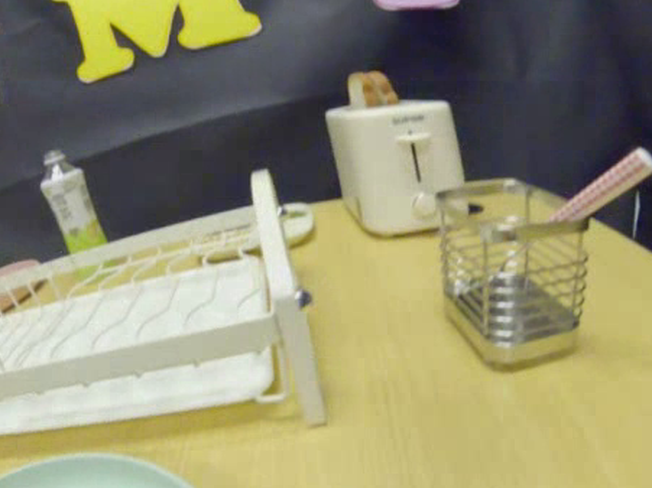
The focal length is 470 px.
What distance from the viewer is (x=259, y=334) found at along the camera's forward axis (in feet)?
0.710

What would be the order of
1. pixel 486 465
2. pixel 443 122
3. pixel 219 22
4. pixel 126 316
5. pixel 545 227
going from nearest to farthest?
pixel 486 465 → pixel 545 227 → pixel 126 316 → pixel 443 122 → pixel 219 22

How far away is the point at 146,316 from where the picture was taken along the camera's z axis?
39.9 cm

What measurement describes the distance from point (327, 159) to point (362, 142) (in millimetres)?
336

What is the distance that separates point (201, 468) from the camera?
0.211m

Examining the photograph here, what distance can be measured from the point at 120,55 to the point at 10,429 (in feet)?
2.515

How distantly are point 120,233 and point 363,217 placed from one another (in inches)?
20.26

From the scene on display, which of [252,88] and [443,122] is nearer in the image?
[443,122]

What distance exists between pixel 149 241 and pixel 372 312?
22.7cm

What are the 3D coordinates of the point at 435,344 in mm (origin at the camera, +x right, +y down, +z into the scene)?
(75, 74, 301)

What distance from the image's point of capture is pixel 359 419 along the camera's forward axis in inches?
9.28

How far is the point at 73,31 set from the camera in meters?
0.709

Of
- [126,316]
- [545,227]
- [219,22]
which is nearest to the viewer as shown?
[545,227]

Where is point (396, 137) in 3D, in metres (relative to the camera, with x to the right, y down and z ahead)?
(0.075, -0.131, 0.476)

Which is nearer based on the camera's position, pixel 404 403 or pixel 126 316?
pixel 404 403

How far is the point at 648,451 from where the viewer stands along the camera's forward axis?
16.8 cm

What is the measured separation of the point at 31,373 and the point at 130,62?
73.8cm

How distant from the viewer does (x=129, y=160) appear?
792mm

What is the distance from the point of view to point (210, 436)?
0.236 meters

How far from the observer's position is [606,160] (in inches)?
33.24

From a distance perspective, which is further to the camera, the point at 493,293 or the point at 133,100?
the point at 133,100

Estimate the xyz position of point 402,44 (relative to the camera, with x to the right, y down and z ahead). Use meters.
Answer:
(0.150, -0.434, 0.774)

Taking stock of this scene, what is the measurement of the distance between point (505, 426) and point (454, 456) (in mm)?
35
